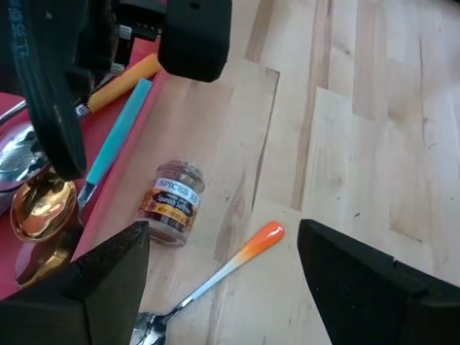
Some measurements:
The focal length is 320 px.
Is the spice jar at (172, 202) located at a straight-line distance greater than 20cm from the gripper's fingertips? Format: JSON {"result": false}
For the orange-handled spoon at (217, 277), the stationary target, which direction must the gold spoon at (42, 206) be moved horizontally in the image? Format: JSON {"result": "right"}
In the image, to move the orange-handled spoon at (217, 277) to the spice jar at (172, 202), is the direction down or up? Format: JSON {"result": "up"}
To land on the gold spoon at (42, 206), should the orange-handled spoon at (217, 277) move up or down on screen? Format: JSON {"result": "up"}
